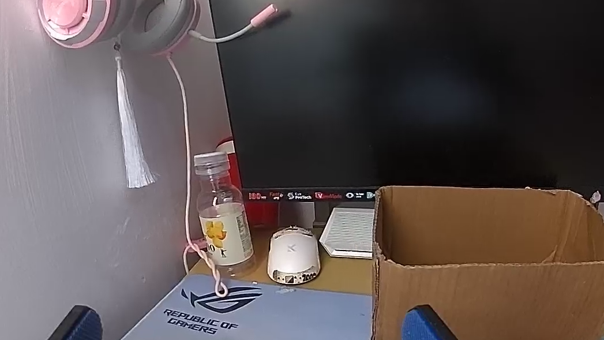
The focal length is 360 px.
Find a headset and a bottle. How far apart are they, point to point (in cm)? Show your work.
Headset: pixel (89, 1), depth ≈ 23.7 cm
Bottle: pixel (220, 204), depth ≈ 41.1 cm
Difference in the image plane ≈ 19.4 cm
Depth difference = 41.1 - 23.7 = 17.4 cm
Distance = sqrt(difference in the image plane^2 + depth difference^2) = sqrt(19.4^2 + 17.4^2) = 26.1 cm
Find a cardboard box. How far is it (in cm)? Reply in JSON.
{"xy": [524, 272], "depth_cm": 18.0}
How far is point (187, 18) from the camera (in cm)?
34.2
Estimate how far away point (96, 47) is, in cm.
33.2
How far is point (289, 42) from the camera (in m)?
0.321
